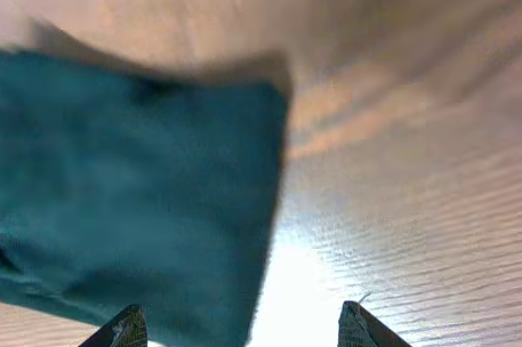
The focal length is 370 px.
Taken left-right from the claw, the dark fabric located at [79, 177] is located 9.7 cm to the left.
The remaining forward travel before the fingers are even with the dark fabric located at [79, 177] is 13.4 cm.
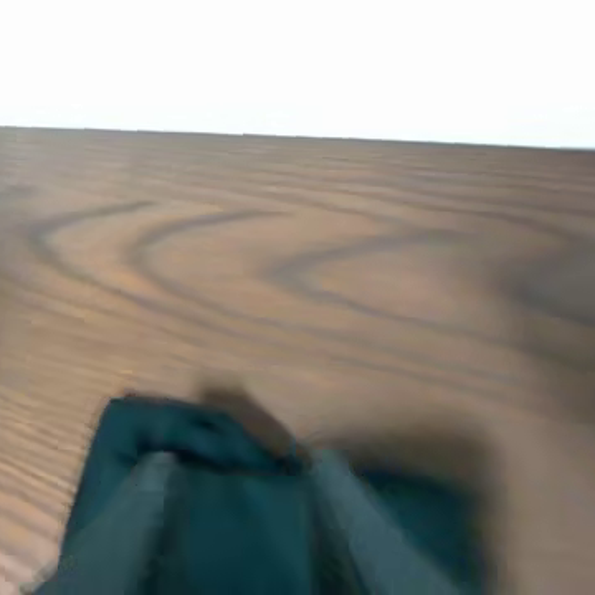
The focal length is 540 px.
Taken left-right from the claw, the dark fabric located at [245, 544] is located 0.3 cm to the right.
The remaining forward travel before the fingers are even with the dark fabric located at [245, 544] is 11.8 cm.
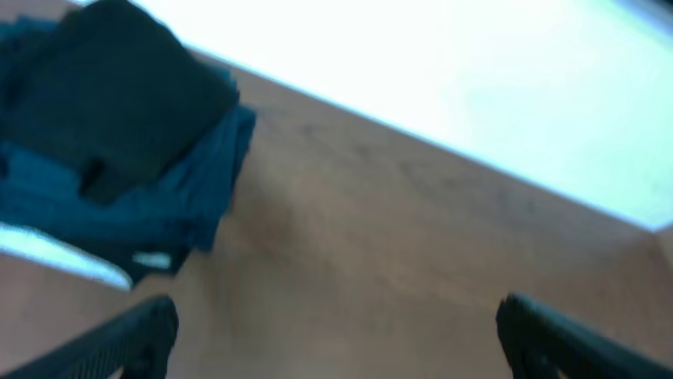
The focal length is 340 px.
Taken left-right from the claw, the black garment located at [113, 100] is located 23.2 cm to the left.
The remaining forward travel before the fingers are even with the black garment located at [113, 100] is 28.1 cm.
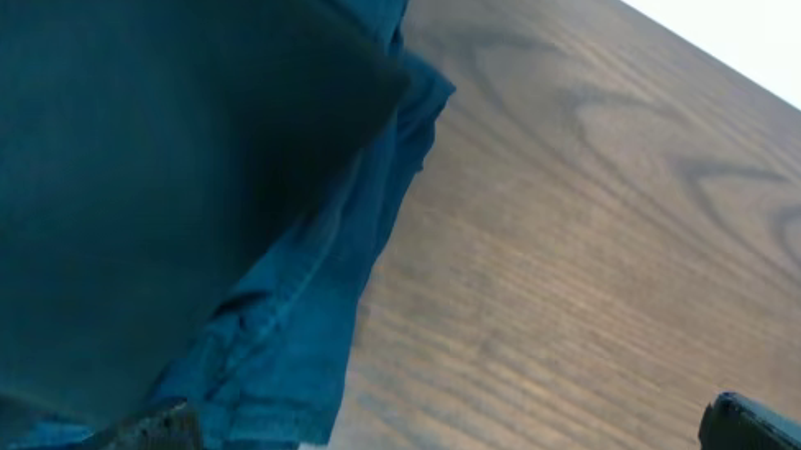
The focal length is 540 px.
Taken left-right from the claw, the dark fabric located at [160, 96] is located 9.8 cm to the left.
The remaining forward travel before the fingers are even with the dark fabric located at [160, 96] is 10.9 cm.
